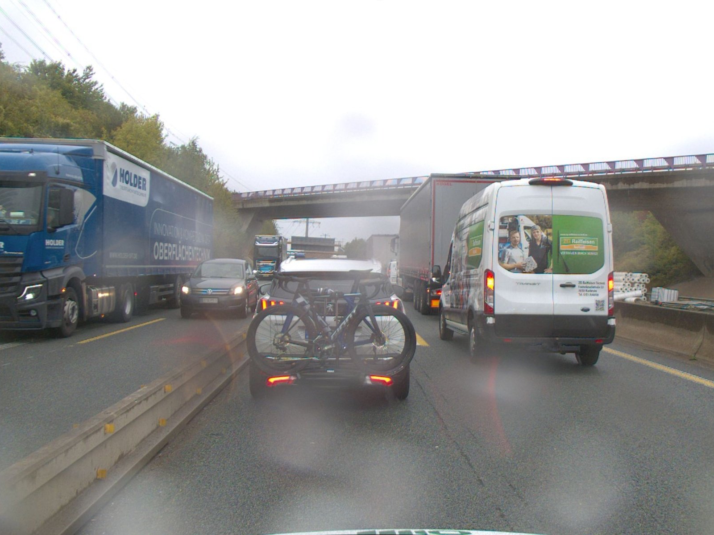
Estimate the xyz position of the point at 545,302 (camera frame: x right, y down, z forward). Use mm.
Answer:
(2732, 492, 10347)

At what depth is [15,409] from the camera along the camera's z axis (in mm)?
7411

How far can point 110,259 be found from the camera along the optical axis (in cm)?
1674

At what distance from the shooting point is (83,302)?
49.3 ft

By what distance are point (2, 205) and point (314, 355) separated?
38.1 feet

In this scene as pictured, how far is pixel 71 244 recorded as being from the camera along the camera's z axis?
1474 cm

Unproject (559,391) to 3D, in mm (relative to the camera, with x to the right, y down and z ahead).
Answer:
(2556, 1489, 9047)

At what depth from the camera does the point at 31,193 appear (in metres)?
16.4

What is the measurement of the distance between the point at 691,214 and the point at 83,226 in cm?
5455

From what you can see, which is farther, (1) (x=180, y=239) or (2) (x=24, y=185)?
(1) (x=180, y=239)

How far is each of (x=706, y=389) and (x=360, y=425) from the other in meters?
5.08

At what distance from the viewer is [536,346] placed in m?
10.3

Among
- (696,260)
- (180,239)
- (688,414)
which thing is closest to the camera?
(688,414)

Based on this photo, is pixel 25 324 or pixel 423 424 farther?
pixel 25 324

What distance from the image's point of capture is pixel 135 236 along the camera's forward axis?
18.5 metres

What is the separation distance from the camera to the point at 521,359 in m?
10.2

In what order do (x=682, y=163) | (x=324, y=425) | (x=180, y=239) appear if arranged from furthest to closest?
(x=682, y=163)
(x=180, y=239)
(x=324, y=425)

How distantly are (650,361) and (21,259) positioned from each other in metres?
11.9

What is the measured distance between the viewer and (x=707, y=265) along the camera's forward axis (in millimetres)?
59676

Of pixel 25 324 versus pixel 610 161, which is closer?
pixel 25 324

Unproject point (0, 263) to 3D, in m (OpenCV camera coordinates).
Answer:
(-6.95, -0.07, 14.26)

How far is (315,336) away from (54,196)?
458 inches

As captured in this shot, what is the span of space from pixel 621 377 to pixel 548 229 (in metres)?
2.25
